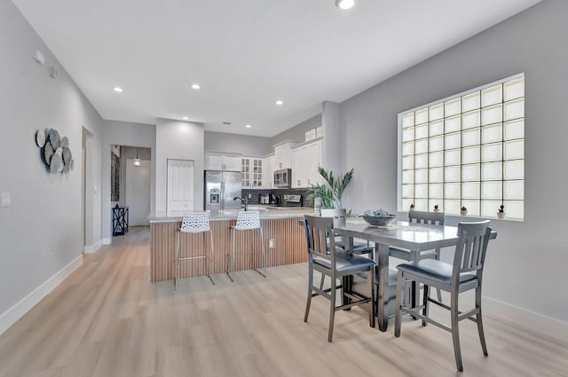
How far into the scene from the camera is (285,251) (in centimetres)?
446

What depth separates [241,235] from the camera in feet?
13.6

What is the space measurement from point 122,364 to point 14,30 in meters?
3.04

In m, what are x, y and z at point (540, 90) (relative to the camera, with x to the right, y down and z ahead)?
(2.31, -0.88, 2.34)

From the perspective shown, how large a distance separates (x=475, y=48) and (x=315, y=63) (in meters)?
1.77

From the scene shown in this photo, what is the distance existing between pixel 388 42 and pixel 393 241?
7.61 feet

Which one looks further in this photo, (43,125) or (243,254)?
(243,254)

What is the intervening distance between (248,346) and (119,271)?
291 centimetres

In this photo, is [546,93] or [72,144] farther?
[72,144]

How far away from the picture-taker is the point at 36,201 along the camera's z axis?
2836 millimetres

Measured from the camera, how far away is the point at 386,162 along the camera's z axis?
3.97 meters

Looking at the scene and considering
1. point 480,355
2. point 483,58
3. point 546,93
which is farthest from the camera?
point 483,58

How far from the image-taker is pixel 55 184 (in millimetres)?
3307

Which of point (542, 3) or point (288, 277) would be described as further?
point (288, 277)

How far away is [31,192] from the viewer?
272 centimetres

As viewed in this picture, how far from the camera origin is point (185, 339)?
7.07ft

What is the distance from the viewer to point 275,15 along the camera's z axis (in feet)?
8.27

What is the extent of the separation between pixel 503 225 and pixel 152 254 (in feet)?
13.6

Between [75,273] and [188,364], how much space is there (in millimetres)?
3120

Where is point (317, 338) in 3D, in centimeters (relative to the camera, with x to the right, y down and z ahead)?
(28, 125, 217)

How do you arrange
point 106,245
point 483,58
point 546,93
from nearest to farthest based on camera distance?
point 546,93 → point 483,58 → point 106,245

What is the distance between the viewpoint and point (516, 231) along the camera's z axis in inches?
98.3

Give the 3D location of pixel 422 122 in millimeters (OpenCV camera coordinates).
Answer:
(1900, -904, 3590)
